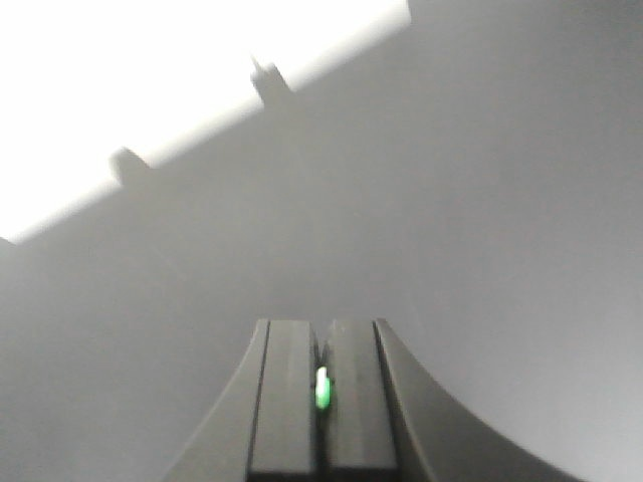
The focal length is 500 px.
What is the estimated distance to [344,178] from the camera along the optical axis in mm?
355

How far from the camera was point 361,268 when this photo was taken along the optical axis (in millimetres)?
327

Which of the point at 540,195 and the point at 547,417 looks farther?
the point at 540,195

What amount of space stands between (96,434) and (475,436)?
1.111 feet

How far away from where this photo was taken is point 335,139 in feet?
1.178

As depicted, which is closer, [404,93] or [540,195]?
[540,195]

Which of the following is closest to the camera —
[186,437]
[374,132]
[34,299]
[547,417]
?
[547,417]

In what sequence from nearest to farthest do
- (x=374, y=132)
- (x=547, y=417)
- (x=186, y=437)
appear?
(x=547, y=417)
(x=186, y=437)
(x=374, y=132)

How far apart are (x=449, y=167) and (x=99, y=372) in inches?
11.24

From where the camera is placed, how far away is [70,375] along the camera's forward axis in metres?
0.363

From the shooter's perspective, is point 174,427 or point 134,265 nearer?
point 174,427

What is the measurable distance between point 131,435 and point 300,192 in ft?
0.653

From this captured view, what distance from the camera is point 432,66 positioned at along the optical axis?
0.368 m

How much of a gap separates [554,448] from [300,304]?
0.548 ft

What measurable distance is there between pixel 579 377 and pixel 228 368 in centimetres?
21.3

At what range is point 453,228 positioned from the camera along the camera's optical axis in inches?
12.66

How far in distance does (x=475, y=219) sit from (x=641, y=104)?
142 mm

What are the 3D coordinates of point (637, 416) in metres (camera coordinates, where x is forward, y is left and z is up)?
(0.267, -0.169, -0.103)

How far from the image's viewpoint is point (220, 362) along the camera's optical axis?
33.3 centimetres

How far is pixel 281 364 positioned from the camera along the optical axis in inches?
3.67

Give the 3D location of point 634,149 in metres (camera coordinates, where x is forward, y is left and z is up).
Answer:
(0.326, -0.204, 0.049)

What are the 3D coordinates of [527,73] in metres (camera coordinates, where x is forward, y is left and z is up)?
(0.365, -0.151, 0.110)

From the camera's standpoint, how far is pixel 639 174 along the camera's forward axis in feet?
1.044
